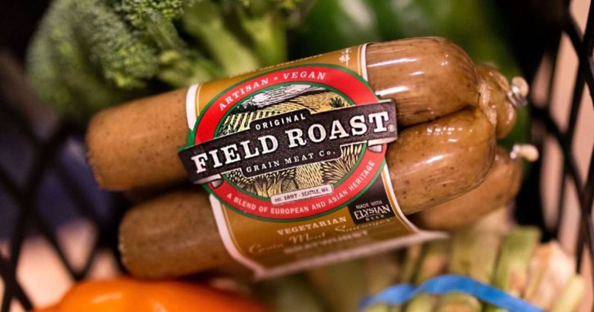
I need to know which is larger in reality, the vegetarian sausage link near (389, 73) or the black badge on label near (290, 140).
vegetarian sausage link

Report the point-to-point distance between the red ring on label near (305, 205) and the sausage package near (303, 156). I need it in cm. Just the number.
1.8

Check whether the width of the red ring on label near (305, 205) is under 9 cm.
yes

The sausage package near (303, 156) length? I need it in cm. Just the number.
14.6

